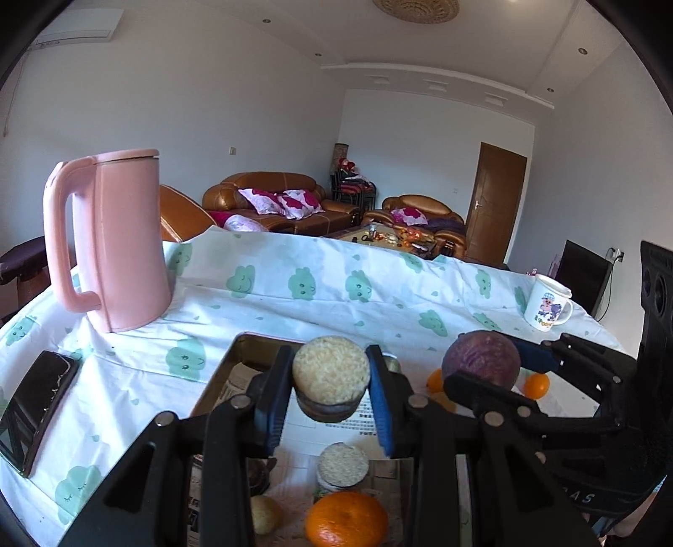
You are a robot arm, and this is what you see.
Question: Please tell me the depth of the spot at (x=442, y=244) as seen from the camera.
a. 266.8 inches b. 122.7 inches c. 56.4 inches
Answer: b.

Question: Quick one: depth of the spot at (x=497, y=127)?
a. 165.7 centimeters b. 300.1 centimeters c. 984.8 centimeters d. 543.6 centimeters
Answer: b.

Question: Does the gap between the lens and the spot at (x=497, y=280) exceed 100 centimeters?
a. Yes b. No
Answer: b.

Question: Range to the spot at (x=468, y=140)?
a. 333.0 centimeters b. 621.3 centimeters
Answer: a.

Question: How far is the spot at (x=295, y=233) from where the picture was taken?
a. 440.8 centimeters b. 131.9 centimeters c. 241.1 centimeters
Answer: c.

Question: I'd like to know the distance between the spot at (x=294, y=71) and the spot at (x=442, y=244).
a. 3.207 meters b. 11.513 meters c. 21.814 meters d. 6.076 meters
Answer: a.

